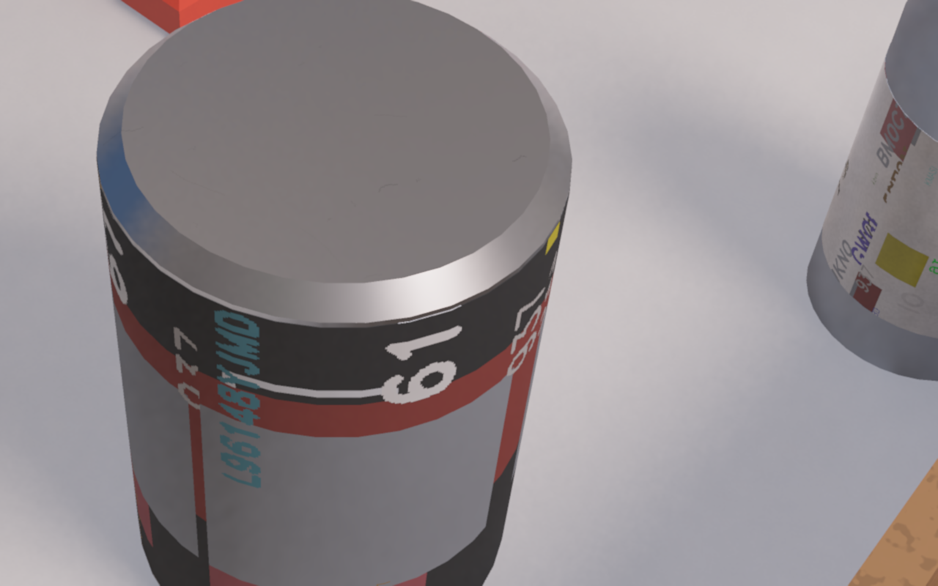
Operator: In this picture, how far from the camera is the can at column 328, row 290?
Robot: 22.9 cm
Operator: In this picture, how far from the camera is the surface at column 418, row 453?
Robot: 25.9 cm
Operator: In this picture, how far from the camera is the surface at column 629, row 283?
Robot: 38.3 cm
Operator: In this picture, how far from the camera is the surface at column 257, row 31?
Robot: 26.3 cm
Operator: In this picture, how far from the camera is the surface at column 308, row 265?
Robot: 23.0 cm
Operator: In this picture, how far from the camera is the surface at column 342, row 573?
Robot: 28.0 cm
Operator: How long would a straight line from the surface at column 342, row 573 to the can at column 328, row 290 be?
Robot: 7.1 cm
